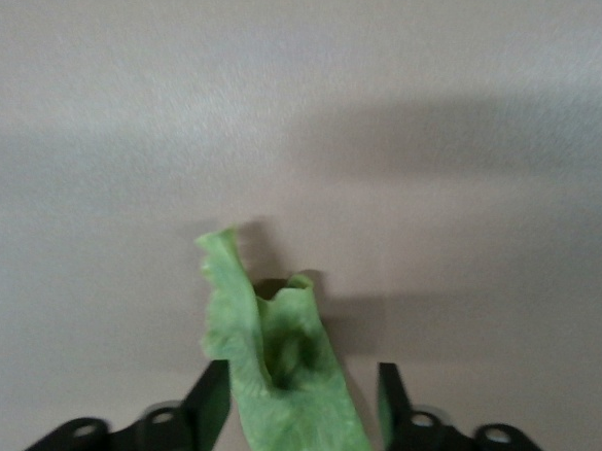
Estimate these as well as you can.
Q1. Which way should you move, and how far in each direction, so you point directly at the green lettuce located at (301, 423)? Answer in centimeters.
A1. 0.3 centimeters to the left and 2.7 centimeters down.

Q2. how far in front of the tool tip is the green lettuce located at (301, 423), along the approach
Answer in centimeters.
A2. 2.3 centimeters.

